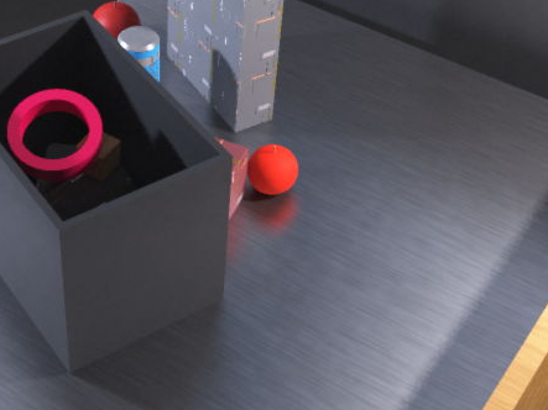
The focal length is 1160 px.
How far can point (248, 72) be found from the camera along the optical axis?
1.473 meters

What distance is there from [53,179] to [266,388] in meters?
0.319

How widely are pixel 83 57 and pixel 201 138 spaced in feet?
0.828

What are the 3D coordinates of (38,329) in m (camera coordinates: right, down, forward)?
(-0.260, 0.138, 1.274)

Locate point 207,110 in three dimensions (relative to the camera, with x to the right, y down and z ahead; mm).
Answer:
(-90, -128, 1564)

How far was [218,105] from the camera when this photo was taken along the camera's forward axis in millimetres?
1553

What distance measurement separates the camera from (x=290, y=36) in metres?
1.697

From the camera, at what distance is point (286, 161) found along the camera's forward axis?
142.4 cm

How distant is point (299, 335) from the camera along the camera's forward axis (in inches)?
51.20

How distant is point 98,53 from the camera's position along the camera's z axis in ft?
4.380

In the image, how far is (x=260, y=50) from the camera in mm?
1460

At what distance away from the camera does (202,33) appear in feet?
4.987

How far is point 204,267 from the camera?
1268 mm

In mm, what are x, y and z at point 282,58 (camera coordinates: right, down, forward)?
(12, -209, 1658)

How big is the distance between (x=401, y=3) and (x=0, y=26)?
140.1 centimetres
